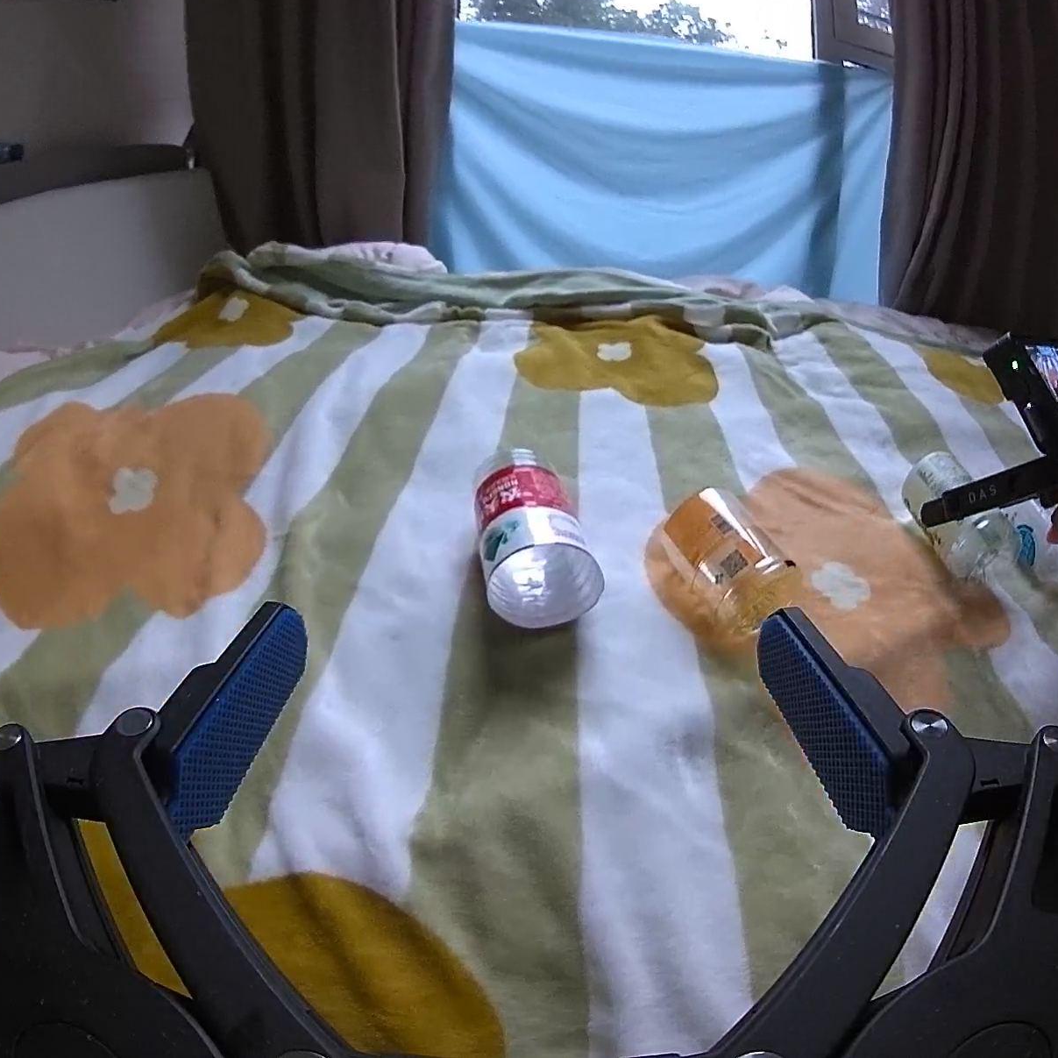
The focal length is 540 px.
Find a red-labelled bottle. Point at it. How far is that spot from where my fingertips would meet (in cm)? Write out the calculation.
Where the fingertips would meet: at (530, 610), depth ≈ 13.1 cm
Red-labelled bottle: at (529, 533), depth ≈ 28.6 cm
Forward = object depth - fingertip depth = 28.6 - 13.1 = 15.5 cm
Right of the fingertips ≈ -0.1 cm
Down from the fingertips ≈ -0.1 cm
Distance = √(forward² + right² + down²) = √(15.5² + (-0.1)² + (-0.1)²) = 15.5 cm
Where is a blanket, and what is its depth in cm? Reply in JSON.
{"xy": [358, 444], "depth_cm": 46.5}
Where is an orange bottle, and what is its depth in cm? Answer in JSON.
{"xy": [720, 564], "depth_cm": 29.1}
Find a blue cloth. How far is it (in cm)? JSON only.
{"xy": [657, 165], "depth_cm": 102.4}
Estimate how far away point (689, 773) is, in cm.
21.4
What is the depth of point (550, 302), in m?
0.745
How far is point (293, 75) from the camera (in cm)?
78.5
